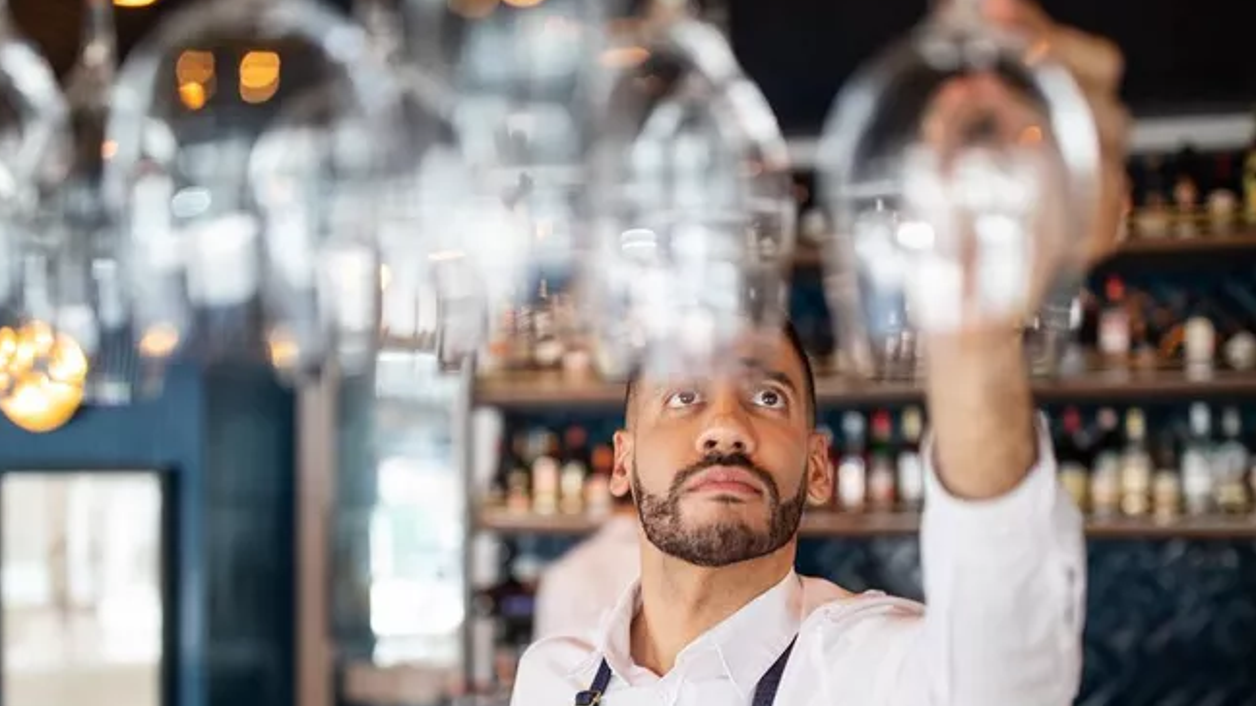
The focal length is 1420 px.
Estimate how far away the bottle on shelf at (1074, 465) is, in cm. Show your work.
Opposite edges: (1072, 405), (1081, 512)
True size ~ 36.1 cm
Apparent size = sqrt((1081 - 1072)**2 + (512 - 405)**2) = 107 px
Distance from the camera = focal length * true size / apparent size = 1420 * 36.1 / 107 = 479.1 cm
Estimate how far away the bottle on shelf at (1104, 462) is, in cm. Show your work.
Opposite edges: (1106, 406), (1104, 518)
True size ~ 36.8 cm
Apparent size = sqrt((1106 - 1104)**2 + (518 - 406)**2) = 112 px
Distance from the camera = focal length * true size / apparent size = 1420 * 36.8 / 112 = 466.6 cm
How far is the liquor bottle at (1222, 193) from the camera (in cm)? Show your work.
Opposite edges: (1219, 153), (1224, 234)
True size ~ 26.1 cm
Apparent size = sqrt((1224 - 1219)**2 + (234 - 153)**2) = 81 px
Distance from the camera = focal length * true size / apparent size = 1420 * 26.1 / 81 = 457.6 cm
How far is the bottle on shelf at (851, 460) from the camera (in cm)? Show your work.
Opposite edges: (852, 410), (851, 509)
True size ~ 33.6 cm
Apparent size = sqrt((852 - 851)**2 + (509 - 410)**2) = 99 px
Distance from the camera = focal length * true size / apparent size = 1420 * 33.6 / 99 = 481.9 cm
